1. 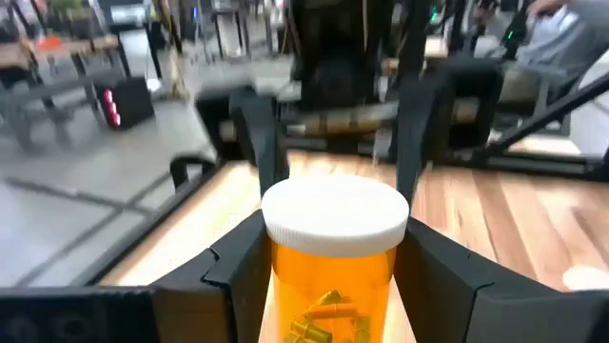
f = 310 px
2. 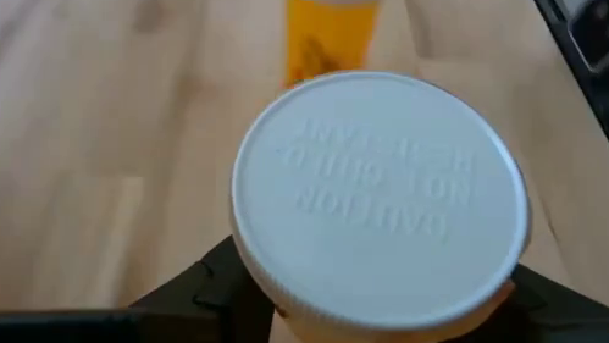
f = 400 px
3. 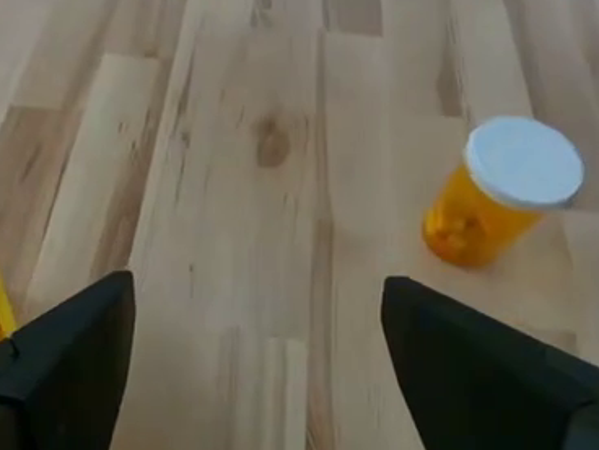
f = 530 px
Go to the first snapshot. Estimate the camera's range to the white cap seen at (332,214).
9 centimeters
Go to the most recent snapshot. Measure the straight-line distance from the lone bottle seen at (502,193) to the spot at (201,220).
14 centimeters
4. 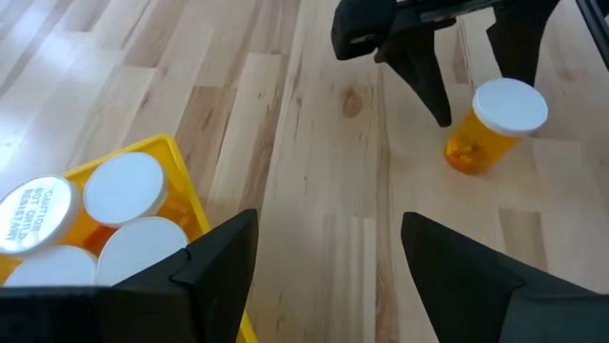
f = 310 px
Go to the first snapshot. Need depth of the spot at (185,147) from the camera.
286 centimeters
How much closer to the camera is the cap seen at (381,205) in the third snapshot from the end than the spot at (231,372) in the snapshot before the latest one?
17 centimeters
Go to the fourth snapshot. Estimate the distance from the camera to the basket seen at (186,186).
19 centimeters
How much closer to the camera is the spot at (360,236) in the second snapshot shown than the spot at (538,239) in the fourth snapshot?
17 centimeters
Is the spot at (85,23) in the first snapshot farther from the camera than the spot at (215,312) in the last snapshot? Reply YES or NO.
YES
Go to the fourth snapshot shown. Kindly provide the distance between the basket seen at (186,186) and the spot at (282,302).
10 centimeters
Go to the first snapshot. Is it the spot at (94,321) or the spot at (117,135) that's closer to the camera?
the spot at (94,321)
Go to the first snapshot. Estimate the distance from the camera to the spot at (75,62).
335 centimeters
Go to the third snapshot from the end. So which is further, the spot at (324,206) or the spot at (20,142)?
the spot at (20,142)
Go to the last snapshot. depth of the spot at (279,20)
35 centimeters
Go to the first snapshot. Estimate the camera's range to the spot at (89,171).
255 centimeters
